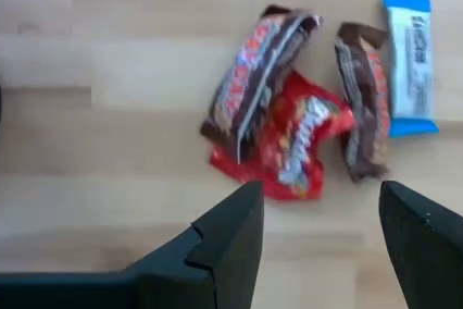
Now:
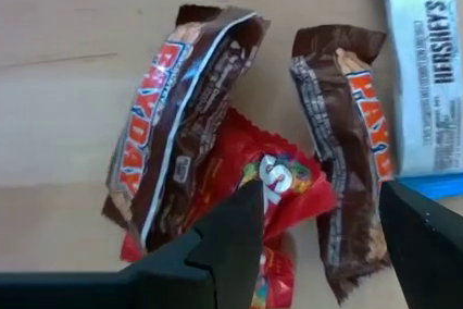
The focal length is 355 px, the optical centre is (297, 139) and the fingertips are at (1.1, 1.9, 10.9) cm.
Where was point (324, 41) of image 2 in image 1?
[353, 31]
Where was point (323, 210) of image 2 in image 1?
[346, 130]
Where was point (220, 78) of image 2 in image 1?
[293, 47]
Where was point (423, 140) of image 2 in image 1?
[407, 95]
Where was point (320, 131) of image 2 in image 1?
[348, 82]
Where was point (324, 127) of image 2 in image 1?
[351, 79]
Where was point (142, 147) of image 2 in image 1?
[243, 84]
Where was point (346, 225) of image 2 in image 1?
[361, 140]
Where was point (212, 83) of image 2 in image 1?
[288, 49]
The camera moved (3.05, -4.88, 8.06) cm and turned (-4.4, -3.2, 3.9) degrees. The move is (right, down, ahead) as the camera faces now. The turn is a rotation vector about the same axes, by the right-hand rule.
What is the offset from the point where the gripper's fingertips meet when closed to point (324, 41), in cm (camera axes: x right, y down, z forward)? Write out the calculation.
In image 1: (353, 31)
Lens distortion: small
With the camera's turn undone = (353, 31) rotated by (4.4, 3.2, -3.9) degrees = (367, -5)
Shift in y = -5 − 41 = -46 px
Pixels from centre = -5 − 139 = -144 px
Depth = (focal length × move down − pixels from centre × move ahead) / shift = (355 × (-4.88) − (-144) × 8.06) / (-46) = (-1732.4 − (-1160.64)) / (-46) = -571.76 / (-46) = 12.4 cm
Right of the camera = (x − centre x) × depth / focal length = (324 − 297) × 12.4 / 355 = 0.9 cm
Down from the camera = (y − centre y) × depth / focal length = (41 − 139) × 12.4 / 355 = -3.4 cm
From the fingertips = (right, down, depth) − fingertips = (0.9, -3.4, 12.4) − (1.1, 1.9, 10.9) = (-0.2, -5.3, 1.5) cm
Would closing now pinch that exact spot? no
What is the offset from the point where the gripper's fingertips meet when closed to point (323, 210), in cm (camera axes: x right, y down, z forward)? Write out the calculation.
In image 1: (346, 130)
Lens distortion: small
With the camera's turn undone = (346, 130) rotated by (4.4, 3.2, -3.9) degrees = (365, 98)
Shift in y = 98 − 210 = -112 px
Pixels from centre = 98 − 139 = -41 px
Depth = (focal length × move down − pixels from centre × move ahead) / shift = (355 × (-4.88) − (-41) × 8.06) / (-112) = (-1732.4 − (-330.46)) / (-112) = -1401.94 / (-112) = 12.5 cm
Right of the camera = (x − centre x) × depth / focal length = (323 − 297) × 12.5 / 355 = 0.9 cm
Down from the camera = (y − centre y) × depth / focal length = (210 − 139) × 12.5 / 355 = 2.5 cm
From the fingertips = (right, down, depth) − fingertips = (0.9, 2.5, 12.5) − (1.1, 1.9, 10.9) = (-0.2, 0.6, 1.6) cm
Would closing now pinch that exact spot? maybe
